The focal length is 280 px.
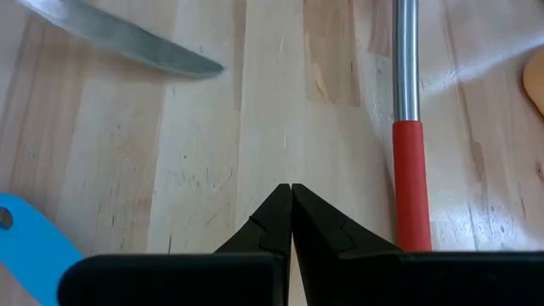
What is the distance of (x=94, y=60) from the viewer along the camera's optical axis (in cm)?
15.8

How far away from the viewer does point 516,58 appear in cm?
26.3

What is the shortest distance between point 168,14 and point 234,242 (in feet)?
0.551

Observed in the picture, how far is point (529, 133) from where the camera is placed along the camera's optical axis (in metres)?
0.243

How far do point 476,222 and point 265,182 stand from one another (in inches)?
6.44

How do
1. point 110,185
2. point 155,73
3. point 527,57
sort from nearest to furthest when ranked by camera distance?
point 110,185
point 155,73
point 527,57

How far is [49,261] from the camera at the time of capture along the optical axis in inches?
4.75

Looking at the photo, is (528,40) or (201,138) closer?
(201,138)

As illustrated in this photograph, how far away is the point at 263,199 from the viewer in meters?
0.166

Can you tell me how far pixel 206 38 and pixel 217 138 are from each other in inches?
2.69

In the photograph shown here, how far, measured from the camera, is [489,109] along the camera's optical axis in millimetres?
237

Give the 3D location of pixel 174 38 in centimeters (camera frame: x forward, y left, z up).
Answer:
(17.5, 6.1, 7.1)

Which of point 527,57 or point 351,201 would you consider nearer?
point 351,201

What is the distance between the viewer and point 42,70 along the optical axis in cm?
14.9

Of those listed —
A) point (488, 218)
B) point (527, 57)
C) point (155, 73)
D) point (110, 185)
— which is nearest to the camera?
point (110, 185)

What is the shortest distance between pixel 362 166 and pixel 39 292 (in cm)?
18.4

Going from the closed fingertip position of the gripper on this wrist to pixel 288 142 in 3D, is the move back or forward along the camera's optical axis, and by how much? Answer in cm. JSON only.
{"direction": "forward", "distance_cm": 7.0}

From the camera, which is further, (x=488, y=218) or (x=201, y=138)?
(x=488, y=218)

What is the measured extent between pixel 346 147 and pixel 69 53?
0.580ft

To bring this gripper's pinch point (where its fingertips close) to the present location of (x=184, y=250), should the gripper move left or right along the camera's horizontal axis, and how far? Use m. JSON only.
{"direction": "left", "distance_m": 0.056}

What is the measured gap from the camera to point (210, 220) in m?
0.154

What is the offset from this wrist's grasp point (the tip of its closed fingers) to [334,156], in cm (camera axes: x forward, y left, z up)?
(7.6, -3.2, 1.5)

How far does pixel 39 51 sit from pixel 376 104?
0.213m

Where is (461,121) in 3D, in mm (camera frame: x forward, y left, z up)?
(225, -156, 24)

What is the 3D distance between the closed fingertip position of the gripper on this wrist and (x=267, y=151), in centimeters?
6.8

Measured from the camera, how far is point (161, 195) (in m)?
0.151

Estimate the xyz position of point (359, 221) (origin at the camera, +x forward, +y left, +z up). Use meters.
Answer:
(0.179, -0.058, -0.045)
